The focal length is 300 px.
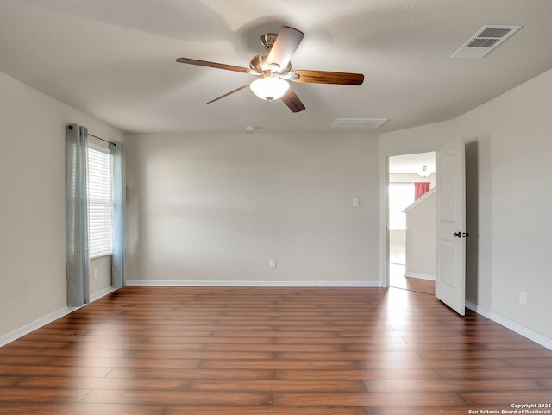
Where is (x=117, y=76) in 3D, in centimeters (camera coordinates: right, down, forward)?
(-140, -116, 267)

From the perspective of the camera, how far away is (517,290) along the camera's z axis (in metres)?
2.96

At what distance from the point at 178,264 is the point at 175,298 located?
81 cm

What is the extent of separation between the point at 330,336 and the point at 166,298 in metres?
2.32

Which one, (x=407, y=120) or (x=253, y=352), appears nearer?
(x=253, y=352)

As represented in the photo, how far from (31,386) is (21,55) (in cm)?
242

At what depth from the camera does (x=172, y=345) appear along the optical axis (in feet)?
8.69

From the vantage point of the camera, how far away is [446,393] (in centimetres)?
197

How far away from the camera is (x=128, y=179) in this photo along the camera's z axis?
15.6ft

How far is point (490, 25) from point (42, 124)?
13.1 ft

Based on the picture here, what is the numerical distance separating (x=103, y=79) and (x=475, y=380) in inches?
152

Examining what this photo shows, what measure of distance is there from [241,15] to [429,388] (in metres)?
2.69

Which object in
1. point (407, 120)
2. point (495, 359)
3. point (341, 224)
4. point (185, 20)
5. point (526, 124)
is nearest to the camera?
point (185, 20)

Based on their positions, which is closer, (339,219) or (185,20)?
(185,20)

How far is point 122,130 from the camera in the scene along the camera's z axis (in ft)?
15.0

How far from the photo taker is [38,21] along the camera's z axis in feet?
6.22

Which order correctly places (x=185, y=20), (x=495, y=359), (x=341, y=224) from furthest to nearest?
1. (x=341, y=224)
2. (x=495, y=359)
3. (x=185, y=20)

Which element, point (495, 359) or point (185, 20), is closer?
point (185, 20)

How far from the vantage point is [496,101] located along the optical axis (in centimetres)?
321

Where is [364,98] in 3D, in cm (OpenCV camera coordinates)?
(94, -115, 320)

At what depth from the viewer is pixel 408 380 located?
2113mm

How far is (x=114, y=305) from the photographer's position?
12.3 feet

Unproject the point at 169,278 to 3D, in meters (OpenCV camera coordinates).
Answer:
(-1.68, 1.11, 4.74)
